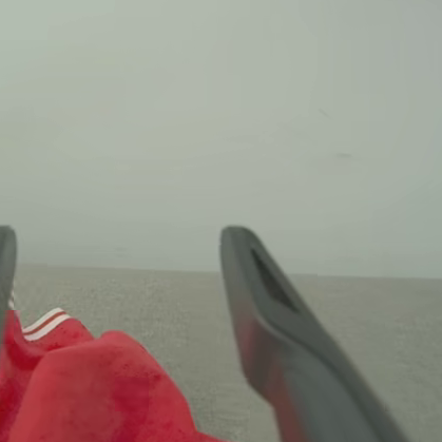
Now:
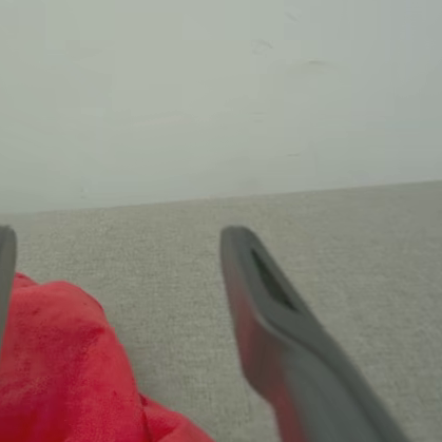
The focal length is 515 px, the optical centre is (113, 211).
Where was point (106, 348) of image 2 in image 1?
[166, 392]
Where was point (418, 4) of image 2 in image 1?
out of view
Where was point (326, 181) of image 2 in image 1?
[351, 268]
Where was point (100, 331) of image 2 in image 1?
[159, 378]
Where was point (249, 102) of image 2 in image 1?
[286, 189]
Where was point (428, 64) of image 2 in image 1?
out of view
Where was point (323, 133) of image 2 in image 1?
[352, 224]
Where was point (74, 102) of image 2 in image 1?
[126, 171]
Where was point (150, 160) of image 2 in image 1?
[189, 231]
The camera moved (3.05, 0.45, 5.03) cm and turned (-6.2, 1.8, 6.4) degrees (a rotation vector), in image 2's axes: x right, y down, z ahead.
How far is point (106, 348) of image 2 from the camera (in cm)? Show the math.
In image 1: (166, 392)
Lens distortion: small
Corrected for the turn = (166, 392) rotated by (6.2, -1.8, -6.4) degrees = (164, 325)
Shift in x = 164 - 106 = 58 px
Pixels from centre = 164 - 113 = 51 px
Depth = (focal length × move right - pixels from centre × move ahead) / shift = (515 × 3.05 - 51 × 5.03) / 58 = (1570.75 - 256.53) / 58 = 1314.22 / 58 = 22.7 cm
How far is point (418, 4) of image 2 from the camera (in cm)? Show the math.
In image 1: out of view, so can't triangulate
Depth by eye ≈ 50.0 cm
